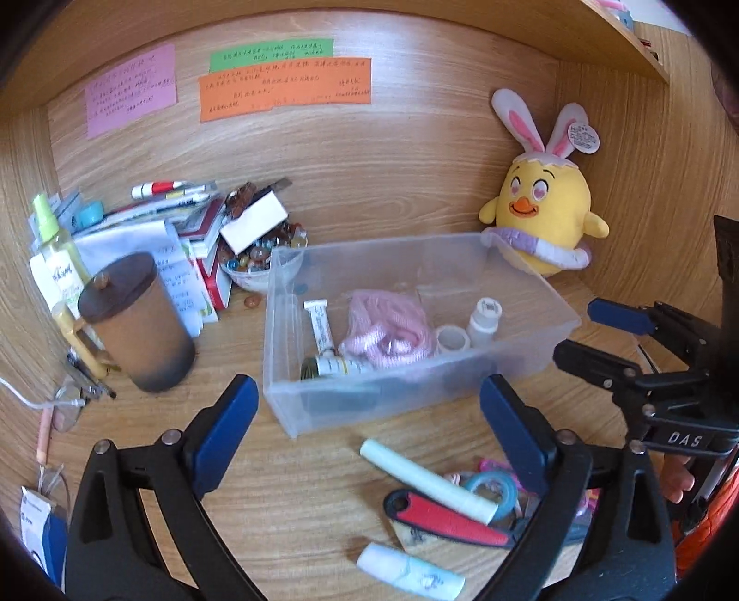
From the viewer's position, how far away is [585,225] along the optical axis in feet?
0.925

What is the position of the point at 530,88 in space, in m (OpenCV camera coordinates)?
(0.255, -0.333, 0.303)

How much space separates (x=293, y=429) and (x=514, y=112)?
465 millimetres

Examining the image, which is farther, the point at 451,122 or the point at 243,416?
the point at 451,122

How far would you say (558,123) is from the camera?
295 mm

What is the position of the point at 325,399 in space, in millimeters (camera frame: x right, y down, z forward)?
(-28, 64, 172)

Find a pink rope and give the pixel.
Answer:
(386, 319)

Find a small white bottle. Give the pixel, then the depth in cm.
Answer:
(483, 317), 24.4 cm

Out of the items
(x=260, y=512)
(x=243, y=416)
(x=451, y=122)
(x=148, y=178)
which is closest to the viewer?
(x=243, y=416)

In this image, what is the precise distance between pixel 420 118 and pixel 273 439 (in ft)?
1.319

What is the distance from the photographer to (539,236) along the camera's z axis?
309 millimetres

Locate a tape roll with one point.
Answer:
[454,339]

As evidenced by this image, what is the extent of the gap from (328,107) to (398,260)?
0.208 meters

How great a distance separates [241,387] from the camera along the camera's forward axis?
95 millimetres

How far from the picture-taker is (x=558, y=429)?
0.198m

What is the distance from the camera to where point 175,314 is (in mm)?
224

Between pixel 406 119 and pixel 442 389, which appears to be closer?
pixel 442 389

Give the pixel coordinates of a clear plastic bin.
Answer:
(531, 340)

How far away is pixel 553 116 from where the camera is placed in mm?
336

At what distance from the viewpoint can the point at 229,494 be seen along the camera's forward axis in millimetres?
158

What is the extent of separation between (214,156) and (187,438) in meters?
0.337

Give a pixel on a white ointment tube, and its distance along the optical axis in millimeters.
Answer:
(320, 324), 284 millimeters

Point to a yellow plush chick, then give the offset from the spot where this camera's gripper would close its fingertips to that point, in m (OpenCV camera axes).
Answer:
(543, 217), offset (0.223, -0.139, 0.173)
